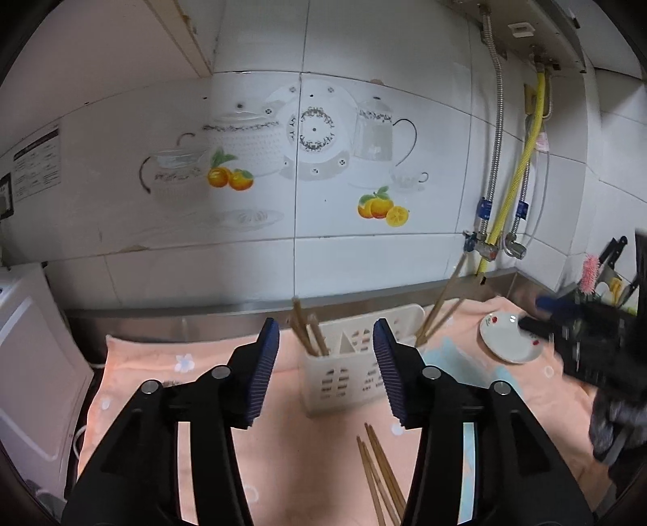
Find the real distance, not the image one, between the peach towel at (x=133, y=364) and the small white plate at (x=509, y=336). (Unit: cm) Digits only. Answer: 82.7
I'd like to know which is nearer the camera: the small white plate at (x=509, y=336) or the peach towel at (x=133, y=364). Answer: peach towel
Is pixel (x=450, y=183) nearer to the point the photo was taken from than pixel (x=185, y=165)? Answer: no
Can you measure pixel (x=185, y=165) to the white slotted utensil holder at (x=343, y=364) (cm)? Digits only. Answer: 33.4
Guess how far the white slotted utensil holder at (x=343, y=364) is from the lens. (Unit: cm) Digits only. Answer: 28.4
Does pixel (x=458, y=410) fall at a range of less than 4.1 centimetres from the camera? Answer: no
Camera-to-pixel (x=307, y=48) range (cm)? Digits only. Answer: 25.7
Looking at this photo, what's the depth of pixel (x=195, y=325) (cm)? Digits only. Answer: 36.3
